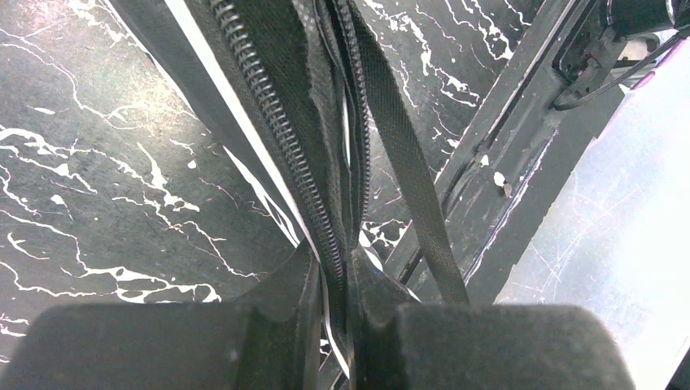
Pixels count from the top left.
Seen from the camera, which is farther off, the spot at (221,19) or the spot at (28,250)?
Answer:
The spot at (28,250) is the more distant one.
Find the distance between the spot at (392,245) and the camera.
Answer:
About 0.343 metres from the camera.
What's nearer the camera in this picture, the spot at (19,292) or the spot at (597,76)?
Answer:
That's the spot at (19,292).
